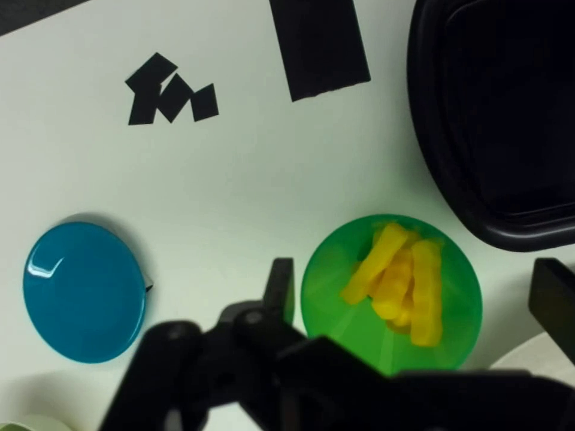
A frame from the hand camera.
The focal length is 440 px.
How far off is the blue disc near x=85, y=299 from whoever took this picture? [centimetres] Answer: 31.8 centimetres
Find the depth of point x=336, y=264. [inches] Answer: 8.6 inches
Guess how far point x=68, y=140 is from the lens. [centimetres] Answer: 31.9 centimetres
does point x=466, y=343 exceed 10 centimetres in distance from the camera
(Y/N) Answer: Y
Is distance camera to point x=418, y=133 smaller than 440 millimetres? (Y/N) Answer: Y
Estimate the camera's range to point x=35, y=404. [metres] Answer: 0.346 metres
